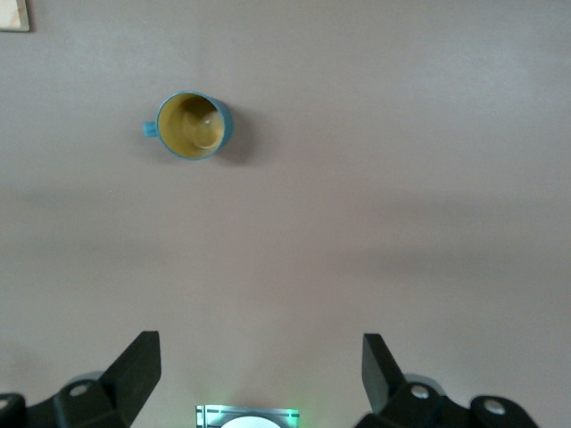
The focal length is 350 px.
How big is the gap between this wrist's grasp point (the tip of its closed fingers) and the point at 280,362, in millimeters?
508

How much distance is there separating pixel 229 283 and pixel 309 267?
137 millimetres

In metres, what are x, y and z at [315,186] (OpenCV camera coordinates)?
(0.042, -0.044, 0.532)

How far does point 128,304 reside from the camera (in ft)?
1.96

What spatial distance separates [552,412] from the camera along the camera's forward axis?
0.65 meters

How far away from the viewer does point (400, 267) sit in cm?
56.9

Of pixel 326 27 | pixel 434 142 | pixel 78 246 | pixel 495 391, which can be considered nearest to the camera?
pixel 326 27

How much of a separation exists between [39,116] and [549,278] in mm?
846

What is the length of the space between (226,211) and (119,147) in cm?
18.6

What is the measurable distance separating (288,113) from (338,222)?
0.18m

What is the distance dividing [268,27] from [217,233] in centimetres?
31.1

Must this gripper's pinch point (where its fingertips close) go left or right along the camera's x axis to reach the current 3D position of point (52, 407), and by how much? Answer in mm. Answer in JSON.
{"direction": "left", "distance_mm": 59}

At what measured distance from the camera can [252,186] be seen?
53.4 cm

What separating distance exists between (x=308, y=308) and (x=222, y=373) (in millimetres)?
210

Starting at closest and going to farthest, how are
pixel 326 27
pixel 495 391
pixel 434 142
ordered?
pixel 326 27 < pixel 434 142 < pixel 495 391

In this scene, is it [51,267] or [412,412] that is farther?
[51,267]

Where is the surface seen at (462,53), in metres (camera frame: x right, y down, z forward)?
(0.242, -0.225, 0.474)

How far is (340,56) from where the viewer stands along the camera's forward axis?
1.567 ft

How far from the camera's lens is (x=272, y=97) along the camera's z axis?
1.624 feet

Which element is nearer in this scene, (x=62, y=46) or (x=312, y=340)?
(x=62, y=46)

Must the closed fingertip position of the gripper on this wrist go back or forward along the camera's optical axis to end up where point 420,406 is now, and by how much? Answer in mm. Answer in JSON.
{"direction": "back", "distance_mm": 66}

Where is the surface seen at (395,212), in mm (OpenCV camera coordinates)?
(169, -4, 542)

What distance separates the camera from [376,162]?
52.0cm

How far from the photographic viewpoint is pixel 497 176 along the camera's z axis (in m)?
0.52

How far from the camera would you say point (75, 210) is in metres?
0.55

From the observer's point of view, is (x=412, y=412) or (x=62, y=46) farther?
(x=62, y=46)

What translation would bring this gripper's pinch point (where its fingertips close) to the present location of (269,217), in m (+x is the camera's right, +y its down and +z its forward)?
(-0.017, -0.057, 0.383)
